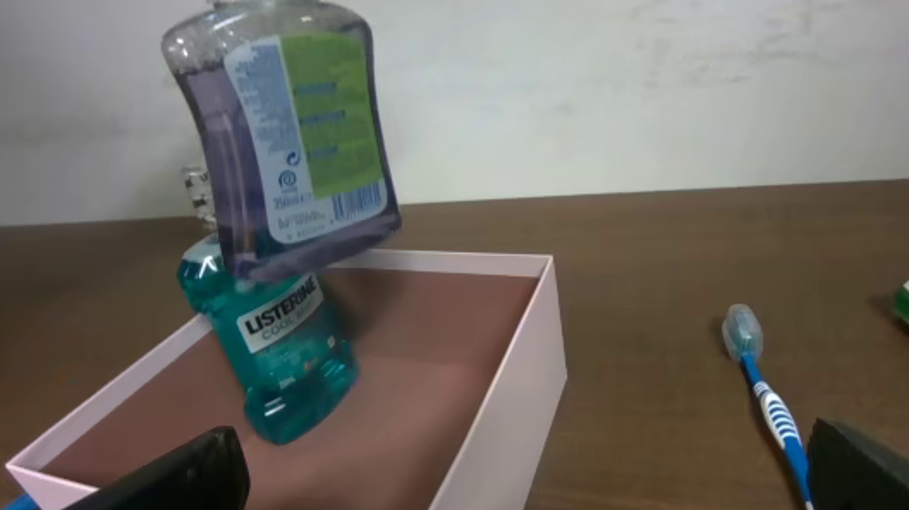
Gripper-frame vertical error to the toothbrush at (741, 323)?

Down: 12.0 centimeters

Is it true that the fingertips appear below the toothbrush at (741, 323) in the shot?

Yes

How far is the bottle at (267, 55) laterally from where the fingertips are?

Left: 9.4 centimeters

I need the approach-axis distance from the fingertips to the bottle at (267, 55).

14.9 centimeters

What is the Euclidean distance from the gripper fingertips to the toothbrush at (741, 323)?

30.2 centimeters

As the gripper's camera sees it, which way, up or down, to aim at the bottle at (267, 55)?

Up

